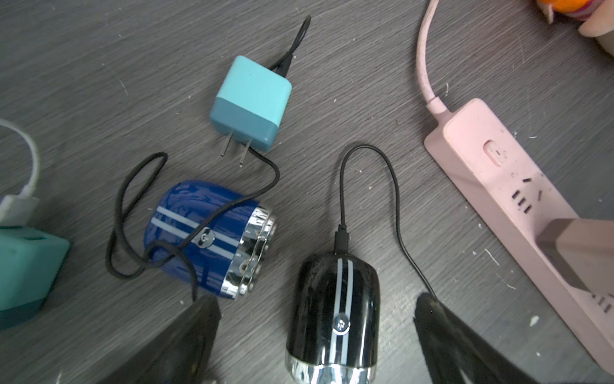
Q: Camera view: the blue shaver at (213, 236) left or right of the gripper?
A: Left.
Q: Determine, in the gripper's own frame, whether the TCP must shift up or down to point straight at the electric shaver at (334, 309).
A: Down.
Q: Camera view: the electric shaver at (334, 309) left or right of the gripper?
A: Right.
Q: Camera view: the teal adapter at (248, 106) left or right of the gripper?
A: Left.
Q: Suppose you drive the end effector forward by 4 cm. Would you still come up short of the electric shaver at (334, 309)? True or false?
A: False.
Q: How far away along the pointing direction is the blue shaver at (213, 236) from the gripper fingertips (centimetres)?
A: Approx. 3.1 cm.
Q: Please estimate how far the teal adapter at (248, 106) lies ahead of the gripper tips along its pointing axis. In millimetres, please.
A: Approx. 76 mm.
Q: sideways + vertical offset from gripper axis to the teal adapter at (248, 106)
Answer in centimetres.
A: 3.9 cm to the left; 6.9 cm up.
